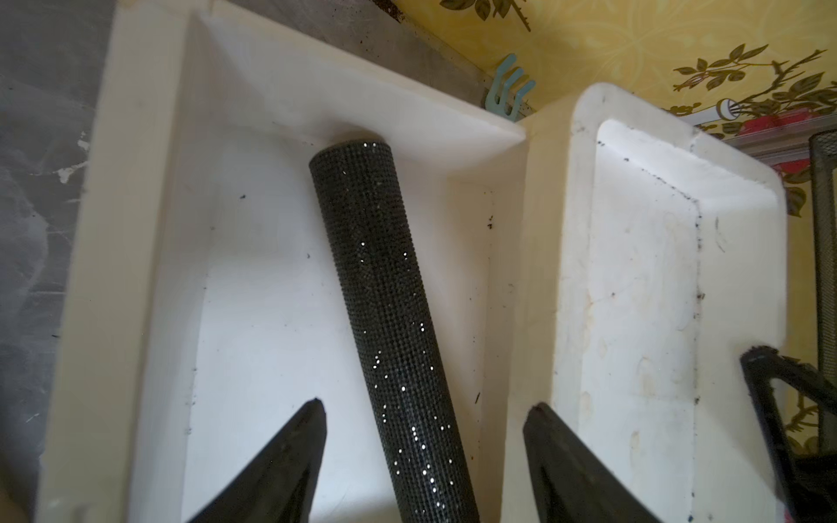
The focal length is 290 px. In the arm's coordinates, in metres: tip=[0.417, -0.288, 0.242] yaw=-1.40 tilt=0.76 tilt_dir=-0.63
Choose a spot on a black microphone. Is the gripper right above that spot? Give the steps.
Black microphone: pixel (385, 290)
Going straight down, the gripper lands at: (367, 377)
Error right in the image ≈ 0.005 m
Error up in the image ≈ 0.037 m
Image right, in the arm's axes = (cos(yaw), sin(yaw)) = (cos(-1.40), sin(-1.40)) = (0.170, -0.985)
Image up, in the arm's axes = (-sin(yaw), cos(yaw)) = (0.985, 0.170)
Move = error right × image right + error up × image up = 0.005 × (0.170, -0.985) + 0.037 × (0.985, 0.170) = (0.037, 0.001) m
New position = tip + move = (0.417, -0.288) + (0.037, 0.001) = (0.454, -0.287) m
Distance to move = √(0.037² + 0.001²) = 0.037 m
Lined up (within 0.02 m)? 0.037 ≥ 0.02, so no
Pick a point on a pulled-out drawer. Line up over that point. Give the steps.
Pulled-out drawer: pixel (135, 227)
Going straight down, the gripper lands at: (367, 377)
Error right in the image ≈ -0.072 m
Error up in the image ≈ 0.056 m
Image right, in the arm's axes = (cos(yaw), sin(yaw)) = (cos(-1.40), sin(-1.40)) = (0.170, -0.985)
Image up, in the arm's axes = (-sin(yaw), cos(yaw)) = (0.985, 0.170)
Move = error right × image right + error up × image up = -0.072 × (0.170, -0.985) + 0.056 × (0.985, 0.170) = (0.043, 0.080) m
New position = tip + move = (0.417, -0.288) + (0.043, 0.080) = (0.460, -0.208) m
Distance to move = √(0.043² + 0.080²) = 0.091 m
Lined up before moving (within 0.02 m)? 0.091 ≥ 0.02, so no
